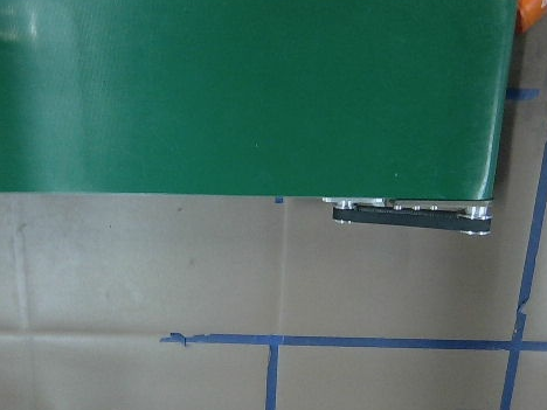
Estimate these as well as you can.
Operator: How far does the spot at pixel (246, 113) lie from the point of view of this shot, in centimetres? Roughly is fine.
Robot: Roughly 41 cm
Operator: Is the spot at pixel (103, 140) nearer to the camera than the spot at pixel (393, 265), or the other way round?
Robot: The spot at pixel (103, 140)
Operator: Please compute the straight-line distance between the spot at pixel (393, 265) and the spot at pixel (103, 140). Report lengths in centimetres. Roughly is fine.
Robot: Roughly 28 cm
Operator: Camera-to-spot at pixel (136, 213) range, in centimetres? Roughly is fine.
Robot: Roughly 49 cm
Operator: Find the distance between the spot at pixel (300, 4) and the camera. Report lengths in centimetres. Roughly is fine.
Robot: Roughly 39 cm
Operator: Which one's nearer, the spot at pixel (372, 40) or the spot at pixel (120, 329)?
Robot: The spot at pixel (372, 40)
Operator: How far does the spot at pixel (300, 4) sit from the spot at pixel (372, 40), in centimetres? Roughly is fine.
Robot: Roughly 6 cm
